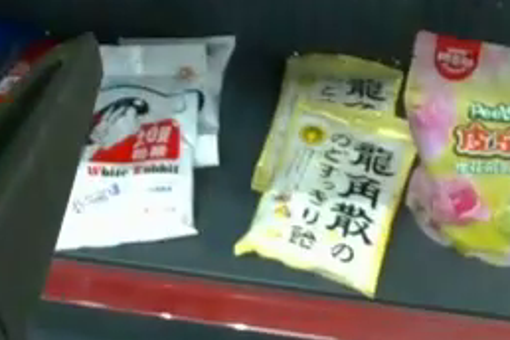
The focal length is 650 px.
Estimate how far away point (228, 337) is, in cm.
95.3
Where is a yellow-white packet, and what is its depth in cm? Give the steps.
Position in the image: (323, 220)
Opposite edges: (277, 173), (396, 210)
Size in the image = sqrt((396 - 277)^2 + (210 - 173)^2) = 125 px
Actual size ≈ 11.9 cm
Distance = focal length * actual size / size in the image = 650 * 11.9 / 125 = 61.9 cm
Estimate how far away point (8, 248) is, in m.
0.085
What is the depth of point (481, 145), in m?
0.530
